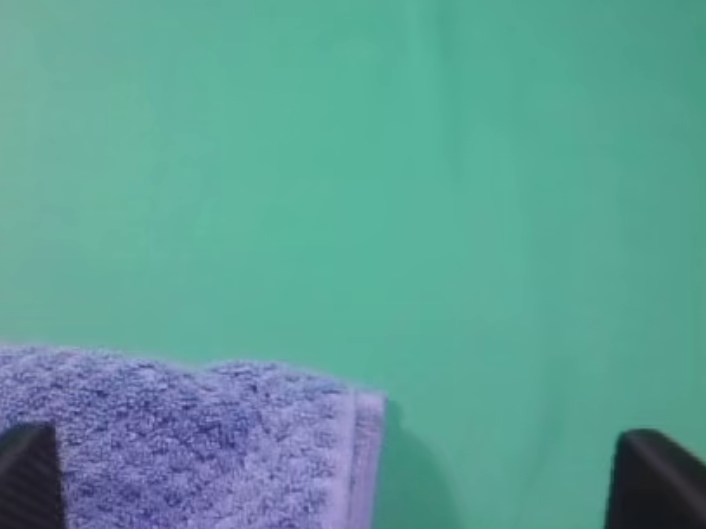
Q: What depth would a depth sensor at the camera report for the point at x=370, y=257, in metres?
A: Around 0.302 m.
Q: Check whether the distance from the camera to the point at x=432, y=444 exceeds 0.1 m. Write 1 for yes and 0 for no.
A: 1
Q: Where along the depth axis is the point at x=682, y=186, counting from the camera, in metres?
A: 0.321 m.
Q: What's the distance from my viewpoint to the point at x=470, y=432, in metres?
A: About 0.285 m from the camera.
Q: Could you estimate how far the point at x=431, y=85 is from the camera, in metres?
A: Estimated at 0.325 m.
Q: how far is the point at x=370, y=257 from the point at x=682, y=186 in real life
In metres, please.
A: 0.120 m or so.
